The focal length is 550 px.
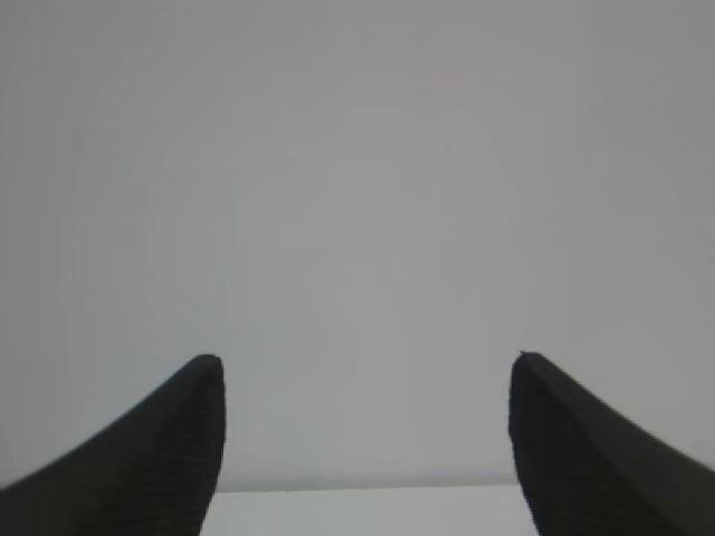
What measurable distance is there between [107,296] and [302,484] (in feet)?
1.044

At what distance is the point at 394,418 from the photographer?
65.6cm

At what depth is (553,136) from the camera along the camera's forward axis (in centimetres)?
57.8

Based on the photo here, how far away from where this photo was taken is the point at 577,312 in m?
0.635

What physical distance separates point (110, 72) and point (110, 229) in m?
0.154

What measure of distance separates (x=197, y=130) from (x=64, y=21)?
15.5cm

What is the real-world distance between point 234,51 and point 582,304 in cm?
46.6

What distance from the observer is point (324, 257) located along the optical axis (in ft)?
1.965

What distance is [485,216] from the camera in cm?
59.4

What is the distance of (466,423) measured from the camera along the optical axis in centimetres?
66.2

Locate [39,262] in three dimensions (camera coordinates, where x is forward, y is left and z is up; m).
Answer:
(0.572, 0.328, -0.014)

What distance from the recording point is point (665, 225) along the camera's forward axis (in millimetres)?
619

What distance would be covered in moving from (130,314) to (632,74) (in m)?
0.592

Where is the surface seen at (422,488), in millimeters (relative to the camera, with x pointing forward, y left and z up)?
(686, -81, -297)

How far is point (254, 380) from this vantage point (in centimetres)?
63.8

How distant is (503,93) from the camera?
0.564 meters

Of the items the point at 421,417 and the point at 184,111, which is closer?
the point at 184,111

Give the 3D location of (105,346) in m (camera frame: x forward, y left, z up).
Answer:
(0.622, 0.283, -0.109)

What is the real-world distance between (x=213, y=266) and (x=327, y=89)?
0.225m
